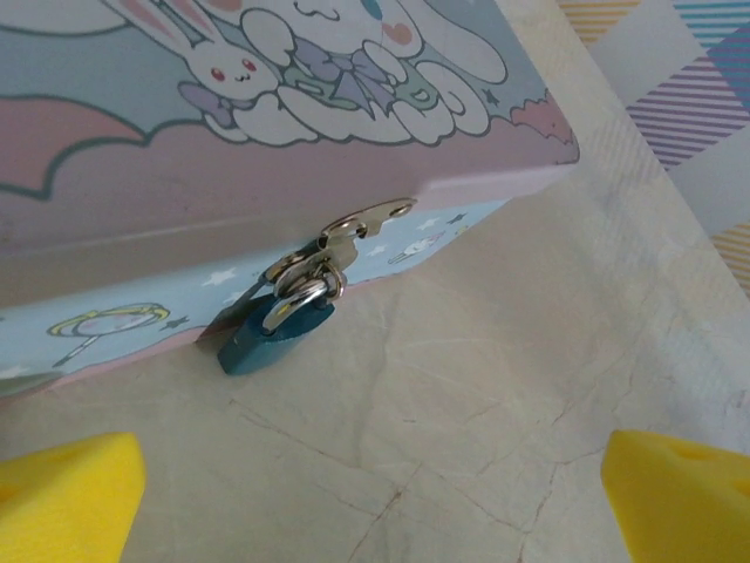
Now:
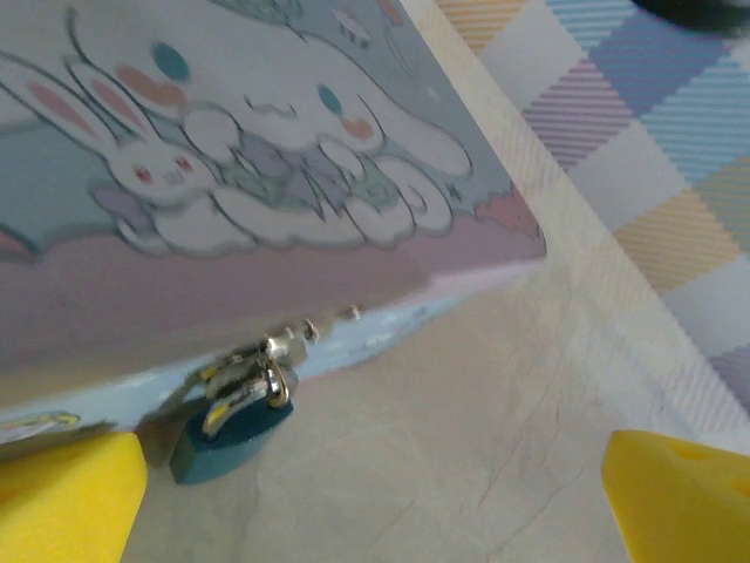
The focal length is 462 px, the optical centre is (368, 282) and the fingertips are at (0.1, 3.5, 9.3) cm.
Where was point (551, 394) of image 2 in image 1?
[626, 357]
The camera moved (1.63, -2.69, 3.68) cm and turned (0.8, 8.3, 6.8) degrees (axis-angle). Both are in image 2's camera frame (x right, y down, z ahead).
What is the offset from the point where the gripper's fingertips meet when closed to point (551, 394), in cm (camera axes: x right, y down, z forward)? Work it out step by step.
Same point in image 1: (626, 357)
Lens distortion: small
With the camera's turn undone = (626, 357) rotated by (-0.8, -8.3, -6.8) degrees = (552, 333)
Shift in y = 333 - 394 = -61 px
Pixels from centre = 333 - 282 = 51 px
Depth = (focal length * move down - pixels from centre * move ahead) / shift = (462 * (-2.69) - 51 * 3.68) / (-61) = (-1242.78 - 187.68) / (-61) = -1430.46 / (-61) = 23.5 cm
Right of the camera = (x - centre x) * depth / focal length = (551 - 368) * 23.5 / 462 = 9.3 cm
Down from the camera = (y - centre y) * depth / focal length = (394 - 282) * 23.5 / 462 = 5.7 cm
Offset = (right, down, depth) - fingertips = (9.3, 5.7, 23.5) - (0.1, 3.5, 9.3) = (9.2, 2.2, 14.2) cm
Between the fingers? no
